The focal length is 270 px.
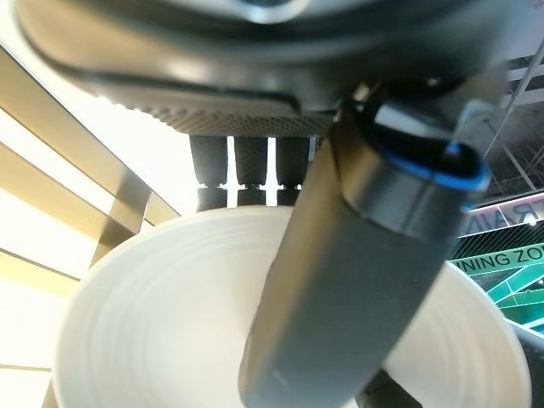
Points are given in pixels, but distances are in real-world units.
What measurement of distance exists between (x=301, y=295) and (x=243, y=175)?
63 mm

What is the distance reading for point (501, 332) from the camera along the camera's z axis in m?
0.097

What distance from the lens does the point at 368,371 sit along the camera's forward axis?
0.236 ft

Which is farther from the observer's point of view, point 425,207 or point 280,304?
point 280,304

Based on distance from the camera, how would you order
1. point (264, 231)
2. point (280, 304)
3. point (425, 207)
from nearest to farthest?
point (425, 207) → point (280, 304) → point (264, 231)

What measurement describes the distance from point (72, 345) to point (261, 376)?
0.079 metres

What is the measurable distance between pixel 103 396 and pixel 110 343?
0.074 feet

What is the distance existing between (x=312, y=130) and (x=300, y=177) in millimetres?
39

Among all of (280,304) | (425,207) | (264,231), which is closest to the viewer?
(425,207)

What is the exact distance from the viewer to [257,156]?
10.9cm

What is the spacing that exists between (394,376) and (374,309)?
8.7 cm

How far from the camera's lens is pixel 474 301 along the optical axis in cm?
9.5

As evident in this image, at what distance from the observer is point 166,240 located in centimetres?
9.9

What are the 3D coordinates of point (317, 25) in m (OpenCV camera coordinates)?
(0.007, -0.028, 0.043)

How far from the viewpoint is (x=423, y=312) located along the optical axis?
0.105 meters

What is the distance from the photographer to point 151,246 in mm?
100

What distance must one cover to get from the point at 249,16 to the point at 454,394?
158mm

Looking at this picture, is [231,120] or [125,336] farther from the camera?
[125,336]

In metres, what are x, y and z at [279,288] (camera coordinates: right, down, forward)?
(0.002, 0.022, 0.069)

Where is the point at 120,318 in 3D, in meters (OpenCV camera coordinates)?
(-0.064, 0.048, 0.116)

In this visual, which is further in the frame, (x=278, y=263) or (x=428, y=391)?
(x=428, y=391)

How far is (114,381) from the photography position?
0.391 ft

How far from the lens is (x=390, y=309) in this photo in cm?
6.0
